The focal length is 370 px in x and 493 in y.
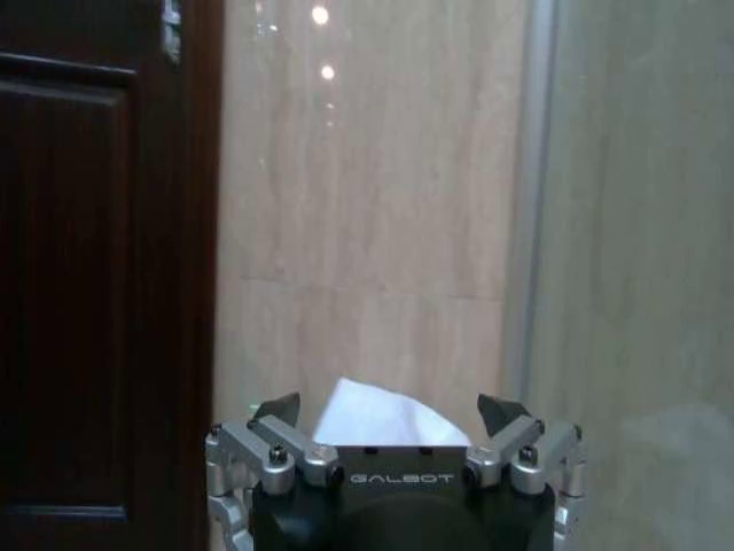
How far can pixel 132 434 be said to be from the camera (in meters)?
0.729

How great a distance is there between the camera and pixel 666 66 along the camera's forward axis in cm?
39.2

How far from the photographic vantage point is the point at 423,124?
647 millimetres

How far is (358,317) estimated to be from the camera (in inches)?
25.75

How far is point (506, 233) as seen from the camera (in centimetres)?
67.6

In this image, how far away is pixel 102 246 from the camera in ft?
2.293

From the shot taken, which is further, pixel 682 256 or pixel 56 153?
pixel 56 153

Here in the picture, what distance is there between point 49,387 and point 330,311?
22.19 inches

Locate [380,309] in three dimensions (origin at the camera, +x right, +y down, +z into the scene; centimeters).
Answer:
(1.5, 3.9, 65.8)

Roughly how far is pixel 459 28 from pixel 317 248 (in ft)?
1.235

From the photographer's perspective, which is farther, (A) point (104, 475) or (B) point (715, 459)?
(A) point (104, 475)

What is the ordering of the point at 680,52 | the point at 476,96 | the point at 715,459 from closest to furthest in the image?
the point at 715,459
the point at 680,52
the point at 476,96

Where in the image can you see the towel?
(384, 416)

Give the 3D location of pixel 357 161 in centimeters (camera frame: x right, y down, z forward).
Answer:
(-2.5, -15.2, 63.8)

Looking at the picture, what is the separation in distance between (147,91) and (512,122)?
669 millimetres

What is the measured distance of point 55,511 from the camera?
0.723 meters

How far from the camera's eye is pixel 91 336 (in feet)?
2.327

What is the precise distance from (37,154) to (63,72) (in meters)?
0.121
